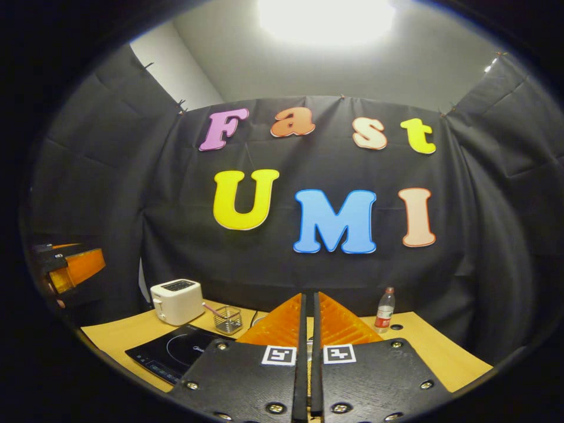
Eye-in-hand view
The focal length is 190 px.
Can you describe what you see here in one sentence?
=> Through a fisheye lens, I see my gripper in front of a light wooden table holding a toaster, a black cooking plate, a small container and a bottle, with large colorful letters on a black curtain behind.
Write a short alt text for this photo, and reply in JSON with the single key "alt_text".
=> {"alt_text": "Fisheye view past a gripper toward a wooden table and a black curtain with colorful letters on it"}
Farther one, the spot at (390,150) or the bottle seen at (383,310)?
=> spot at (390,150)
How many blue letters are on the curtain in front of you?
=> There is one blue letter on the curtain.
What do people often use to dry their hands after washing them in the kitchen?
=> A kitchen towel
